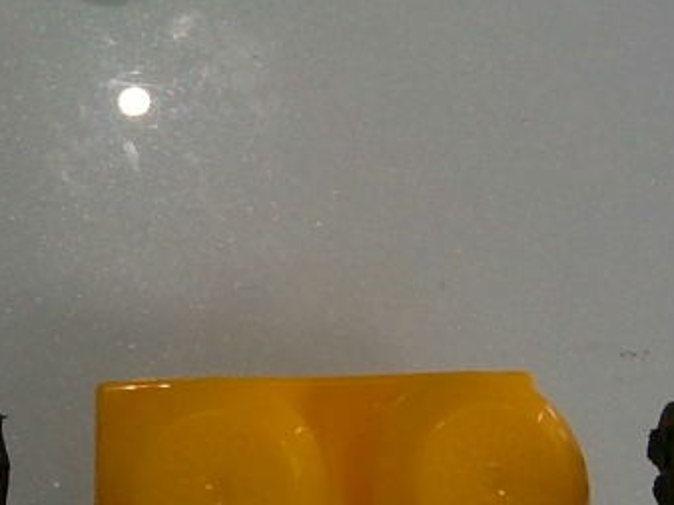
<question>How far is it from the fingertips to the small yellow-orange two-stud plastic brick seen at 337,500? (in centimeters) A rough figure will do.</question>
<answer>The small yellow-orange two-stud plastic brick seen at 337,500 is 1 centimeter away.</answer>
